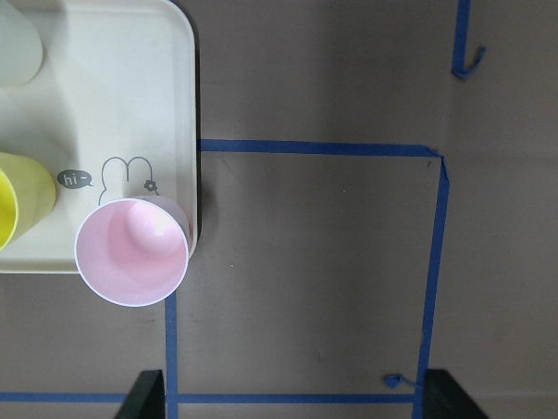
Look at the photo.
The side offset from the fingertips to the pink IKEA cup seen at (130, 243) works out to 13 centimetres left.
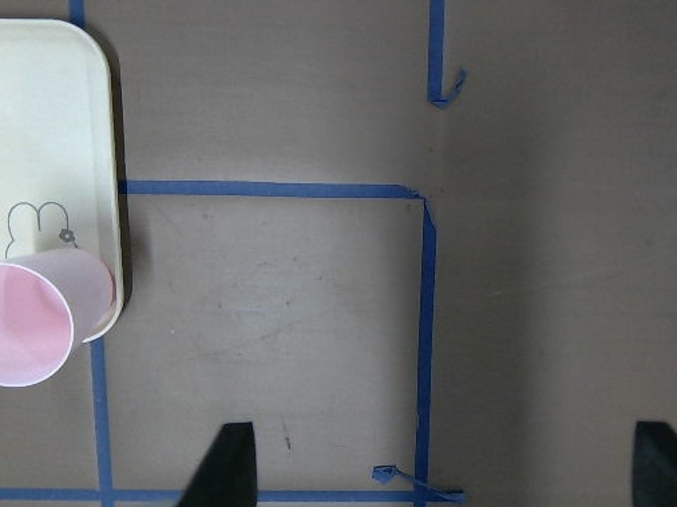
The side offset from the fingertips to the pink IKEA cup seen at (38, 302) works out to 27 centimetres left.
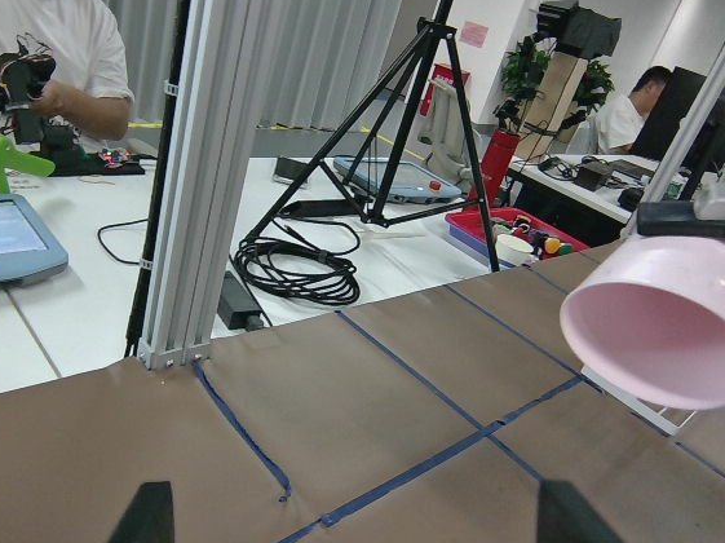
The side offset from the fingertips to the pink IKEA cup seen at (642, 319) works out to 17 centimetres right.
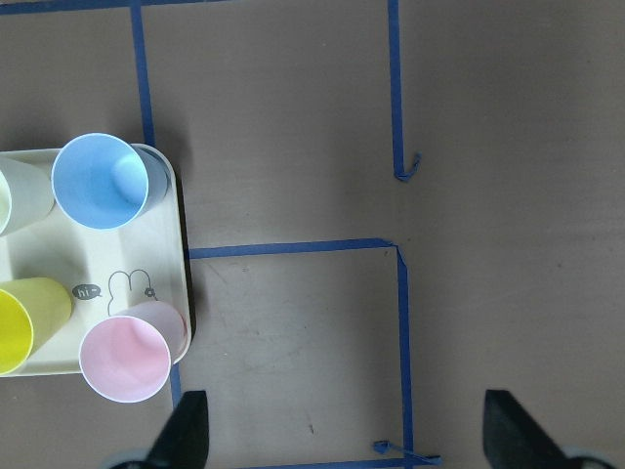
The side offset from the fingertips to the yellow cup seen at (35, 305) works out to 25 centimetres left.
